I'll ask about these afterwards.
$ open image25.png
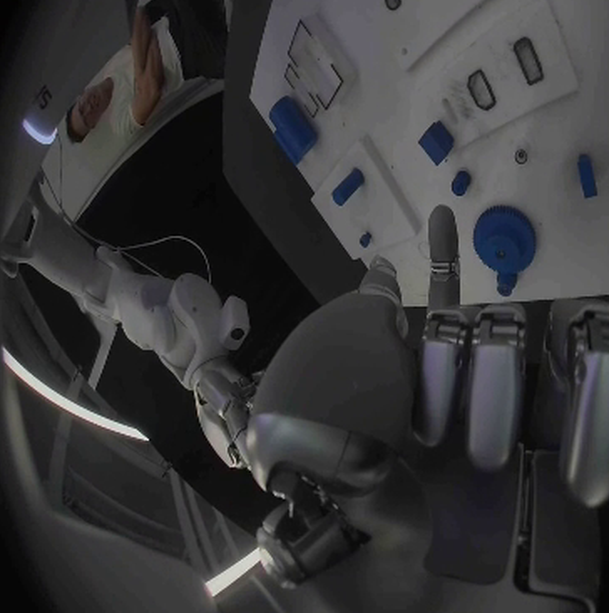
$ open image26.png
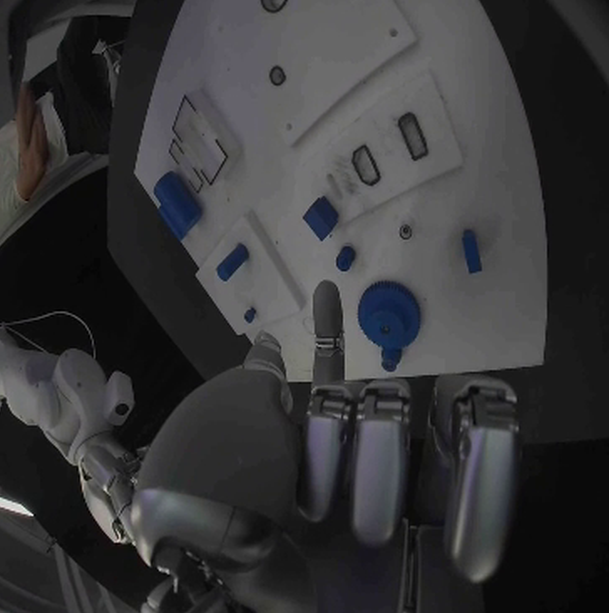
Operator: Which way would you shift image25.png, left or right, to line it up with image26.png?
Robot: left
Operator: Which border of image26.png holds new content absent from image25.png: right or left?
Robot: right
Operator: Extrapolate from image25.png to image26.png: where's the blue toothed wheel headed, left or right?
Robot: left
